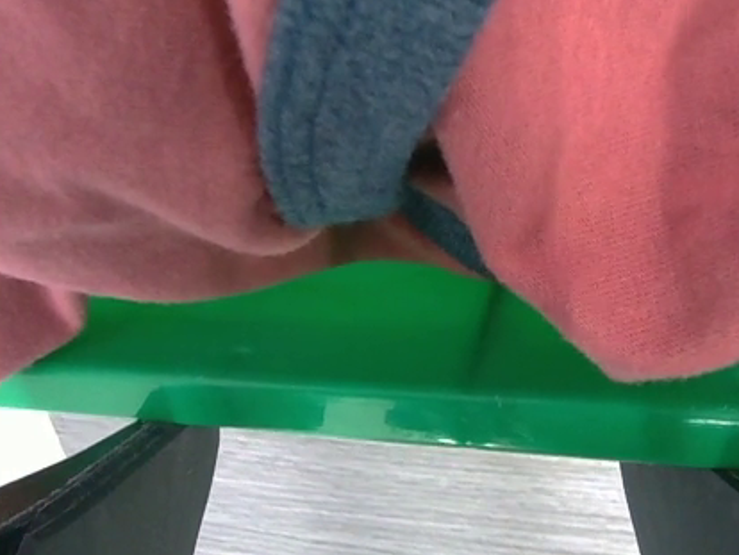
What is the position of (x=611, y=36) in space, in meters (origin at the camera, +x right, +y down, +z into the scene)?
(0.022, -0.022, 0.065)

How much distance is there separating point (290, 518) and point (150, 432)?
4.72 inches

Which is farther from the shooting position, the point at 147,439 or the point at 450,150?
the point at 147,439

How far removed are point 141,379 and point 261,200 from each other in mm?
50

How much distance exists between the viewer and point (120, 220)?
8.6 centimetres

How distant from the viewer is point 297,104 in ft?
0.215

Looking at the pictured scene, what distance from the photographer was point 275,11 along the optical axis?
0.199ft

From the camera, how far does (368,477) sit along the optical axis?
0.683 ft

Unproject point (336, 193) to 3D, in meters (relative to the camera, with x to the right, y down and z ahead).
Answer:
(-0.003, -0.009, 0.075)

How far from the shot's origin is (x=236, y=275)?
0.100m

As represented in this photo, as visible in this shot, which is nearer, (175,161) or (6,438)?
(175,161)

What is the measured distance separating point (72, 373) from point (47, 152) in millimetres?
54

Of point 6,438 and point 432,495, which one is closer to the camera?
point 432,495

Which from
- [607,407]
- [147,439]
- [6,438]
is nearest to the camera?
[607,407]

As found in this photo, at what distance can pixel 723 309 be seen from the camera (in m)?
0.067

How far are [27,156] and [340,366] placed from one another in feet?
0.167

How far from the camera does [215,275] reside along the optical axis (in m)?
0.098

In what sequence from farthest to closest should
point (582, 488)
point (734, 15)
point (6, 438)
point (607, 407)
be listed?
point (6, 438) → point (582, 488) → point (607, 407) → point (734, 15)

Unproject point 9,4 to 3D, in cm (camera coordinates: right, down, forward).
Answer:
(-3.3, -2.5, 6.8)

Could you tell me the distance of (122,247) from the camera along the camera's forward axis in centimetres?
8.9

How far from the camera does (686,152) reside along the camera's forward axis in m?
0.067

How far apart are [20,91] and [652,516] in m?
0.115

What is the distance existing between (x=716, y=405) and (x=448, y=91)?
56 millimetres
